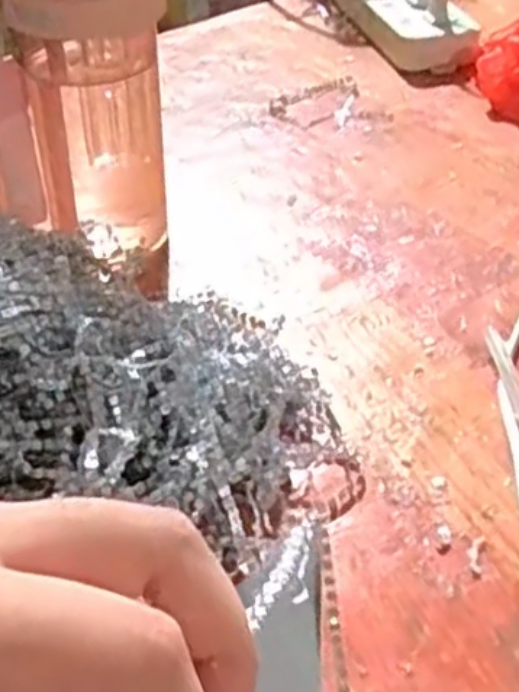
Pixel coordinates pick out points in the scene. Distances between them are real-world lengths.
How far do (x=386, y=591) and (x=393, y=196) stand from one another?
0.305 metres

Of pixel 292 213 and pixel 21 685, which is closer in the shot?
pixel 21 685

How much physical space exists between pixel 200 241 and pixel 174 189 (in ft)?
0.215

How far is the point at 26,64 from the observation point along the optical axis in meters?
0.469

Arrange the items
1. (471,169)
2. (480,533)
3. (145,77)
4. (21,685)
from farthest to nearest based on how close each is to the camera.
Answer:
1. (471,169)
2. (145,77)
3. (480,533)
4. (21,685)

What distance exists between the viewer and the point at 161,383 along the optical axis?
1.267 ft

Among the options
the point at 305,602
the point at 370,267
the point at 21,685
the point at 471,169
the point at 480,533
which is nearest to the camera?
the point at 21,685

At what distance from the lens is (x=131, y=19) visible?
1.513 ft

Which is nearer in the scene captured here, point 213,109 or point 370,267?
point 370,267

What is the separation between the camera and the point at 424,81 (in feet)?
2.382

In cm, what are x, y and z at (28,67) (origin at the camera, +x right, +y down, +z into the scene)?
(-12.4, -15.0, 47.1)

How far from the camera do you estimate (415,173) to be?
0.609m

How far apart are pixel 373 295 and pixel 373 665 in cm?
22.7

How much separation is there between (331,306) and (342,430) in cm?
9.8

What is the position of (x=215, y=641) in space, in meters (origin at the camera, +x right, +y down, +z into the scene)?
(-0.009, 0.059, 0.184)

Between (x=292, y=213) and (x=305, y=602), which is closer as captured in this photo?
(x=305, y=602)

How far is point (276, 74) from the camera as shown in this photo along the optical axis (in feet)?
2.485

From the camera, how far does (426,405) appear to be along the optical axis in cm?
43.5

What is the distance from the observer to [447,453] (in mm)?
411

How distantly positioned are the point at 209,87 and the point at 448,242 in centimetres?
29.7

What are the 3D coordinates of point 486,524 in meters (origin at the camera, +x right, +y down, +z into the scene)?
(0.093, 0.073, 0.379)

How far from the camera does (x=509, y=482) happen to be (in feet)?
1.285
